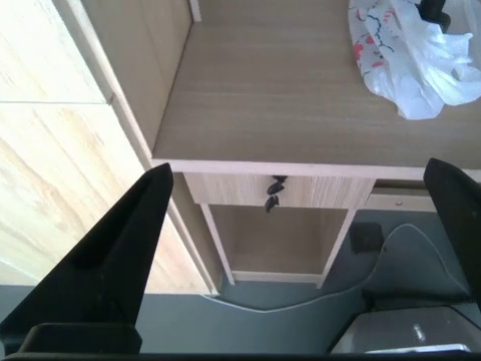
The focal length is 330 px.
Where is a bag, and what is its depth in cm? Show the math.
Location: (428, 68)
Edges: (422, 20), (422, 118)
Size in the image = 118 - 20 = 98 px
Real size ≈ 13.2 cm
Depth = focal length × real size / size in the image = 330 × 13.2 / 98 = 44.4 cm
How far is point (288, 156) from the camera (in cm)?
43.7
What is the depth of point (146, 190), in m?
0.11
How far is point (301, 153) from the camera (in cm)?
44.0
